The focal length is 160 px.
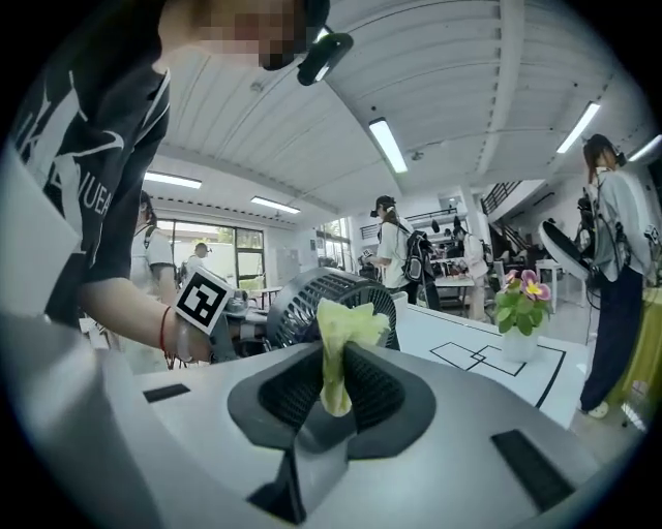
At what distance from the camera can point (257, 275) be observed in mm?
4625

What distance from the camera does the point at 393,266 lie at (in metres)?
1.224

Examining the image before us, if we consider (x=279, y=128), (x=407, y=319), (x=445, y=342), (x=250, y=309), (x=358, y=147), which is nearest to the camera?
(x=250, y=309)

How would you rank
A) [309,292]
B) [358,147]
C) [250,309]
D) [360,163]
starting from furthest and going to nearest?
[360,163]
[358,147]
[250,309]
[309,292]

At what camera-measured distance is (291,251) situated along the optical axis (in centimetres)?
489.5

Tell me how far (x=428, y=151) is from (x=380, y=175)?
1.045m

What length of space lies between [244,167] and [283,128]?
42.80 inches

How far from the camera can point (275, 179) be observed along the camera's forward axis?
2.752 metres

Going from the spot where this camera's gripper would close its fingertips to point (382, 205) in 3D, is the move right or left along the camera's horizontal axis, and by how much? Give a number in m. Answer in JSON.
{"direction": "right", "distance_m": 0.442}

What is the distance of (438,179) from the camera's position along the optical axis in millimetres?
2988

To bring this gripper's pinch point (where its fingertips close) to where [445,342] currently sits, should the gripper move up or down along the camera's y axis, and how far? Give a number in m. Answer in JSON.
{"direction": "down", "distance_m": 0.131}

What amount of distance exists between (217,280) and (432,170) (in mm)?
3934

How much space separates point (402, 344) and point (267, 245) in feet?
16.295

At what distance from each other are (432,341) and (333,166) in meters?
3.010

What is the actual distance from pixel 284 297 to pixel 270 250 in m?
4.863

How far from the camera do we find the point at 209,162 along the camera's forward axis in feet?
5.730

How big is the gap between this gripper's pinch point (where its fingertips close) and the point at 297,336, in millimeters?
42

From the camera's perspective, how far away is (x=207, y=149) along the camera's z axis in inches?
62.12

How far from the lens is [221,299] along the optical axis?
16.3 centimetres

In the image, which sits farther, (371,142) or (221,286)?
(371,142)

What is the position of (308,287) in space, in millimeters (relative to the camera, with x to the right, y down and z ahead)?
(-25, 23, 153)

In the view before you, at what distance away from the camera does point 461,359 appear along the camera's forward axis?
220mm

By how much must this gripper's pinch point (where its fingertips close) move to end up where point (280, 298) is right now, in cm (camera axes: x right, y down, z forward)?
(-5.1, -1.7, 5.6)

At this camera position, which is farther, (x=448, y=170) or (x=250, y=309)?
(x=448, y=170)

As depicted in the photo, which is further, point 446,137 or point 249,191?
point 249,191

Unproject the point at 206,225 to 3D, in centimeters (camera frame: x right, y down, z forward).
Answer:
(-342.9, -104.9, 343.8)

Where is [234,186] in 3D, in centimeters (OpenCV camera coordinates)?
(-200.4, -157.4, 262.7)
